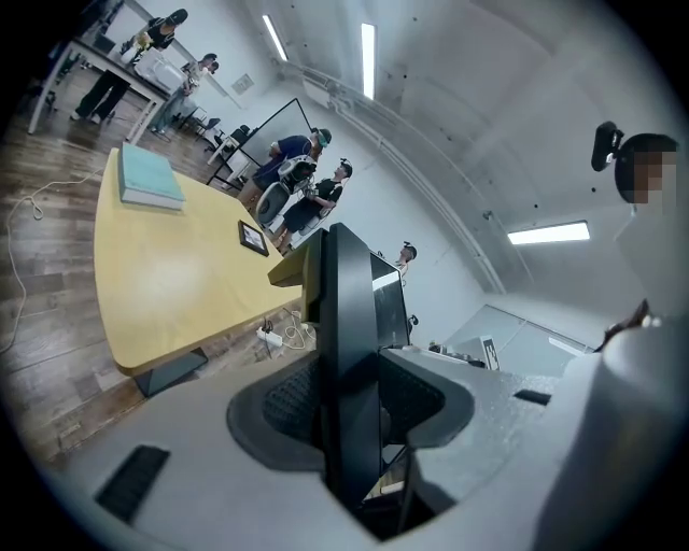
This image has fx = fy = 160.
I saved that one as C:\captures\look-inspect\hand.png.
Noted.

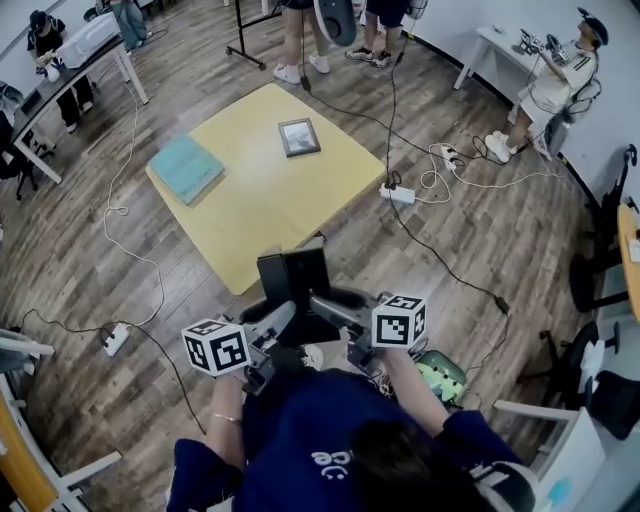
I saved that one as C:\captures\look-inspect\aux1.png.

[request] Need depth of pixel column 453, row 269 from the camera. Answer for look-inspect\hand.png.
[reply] The depth is 10.3 ft.
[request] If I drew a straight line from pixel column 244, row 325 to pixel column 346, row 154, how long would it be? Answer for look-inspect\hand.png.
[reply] 13.2 ft
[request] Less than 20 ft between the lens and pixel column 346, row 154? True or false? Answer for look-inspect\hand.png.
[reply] true
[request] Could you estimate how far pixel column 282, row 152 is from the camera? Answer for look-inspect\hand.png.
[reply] Looks like 4.5 ft.
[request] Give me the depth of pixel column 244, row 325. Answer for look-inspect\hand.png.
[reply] The camera is 1.0 ft from pixel column 244, row 325.
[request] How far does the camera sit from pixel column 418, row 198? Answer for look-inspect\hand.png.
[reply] Close to 10.4 ft.
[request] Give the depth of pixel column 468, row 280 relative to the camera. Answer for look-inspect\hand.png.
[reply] Estimated at 10.1 ft.
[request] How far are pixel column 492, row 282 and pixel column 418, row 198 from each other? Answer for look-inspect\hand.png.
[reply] They're about 7.7 ft apart.
